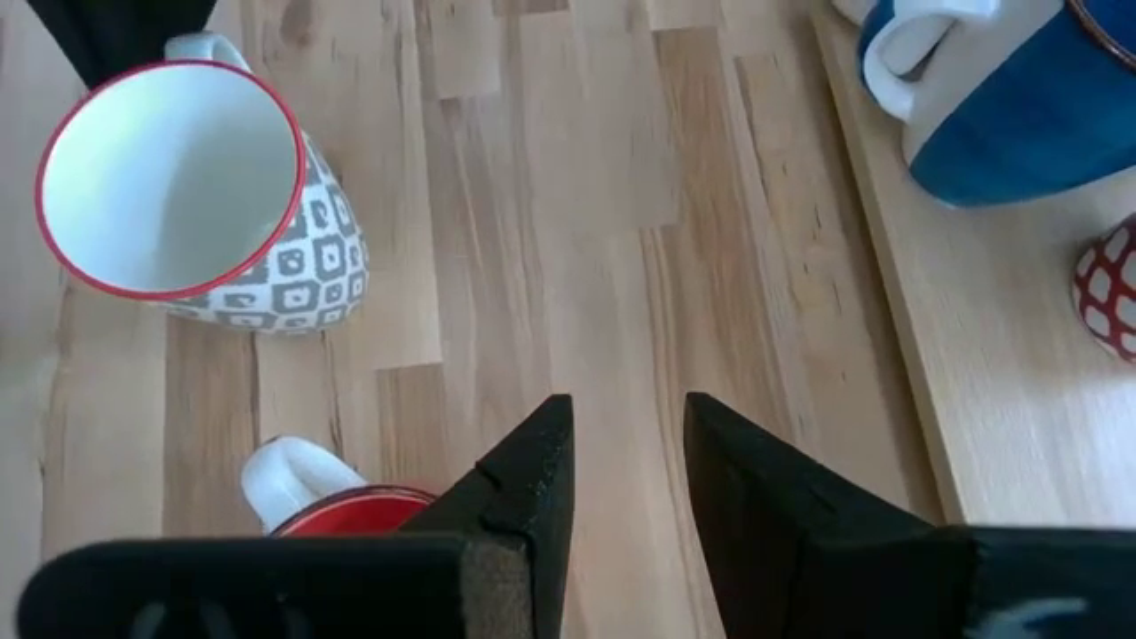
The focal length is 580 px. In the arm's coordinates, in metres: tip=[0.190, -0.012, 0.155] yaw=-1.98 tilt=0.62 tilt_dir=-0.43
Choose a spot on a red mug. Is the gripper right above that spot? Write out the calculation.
Red mug: at (347, 506)
Where the gripper would land: (595, 454)
Offset right in the image: about -0.077 m
Offset up in the image: about -0.019 m
Image right, in the arm's axes = (cos(yaw), sin(yaw)) = (cos(-1.98), sin(-1.98)) = (-0.398, -0.917)
Image up, in the arm's axes = (-sin(yaw), cos(yaw)) = (0.917, -0.398)
Move = offset right * image right + offset up * image up = -0.077 * (-0.398, -0.917) + (-0.019) * (0.917, -0.398) = (0.013, 0.078) m
Target = tip + move = (0.190, -0.012) + (0.013, 0.078) = (0.203, 0.066) m
Distance to move = sqrt(0.013^2 + 0.078^2) = 0.079 m
Lined up (within 0.02 m)? 0.079 >= 0.02, so no
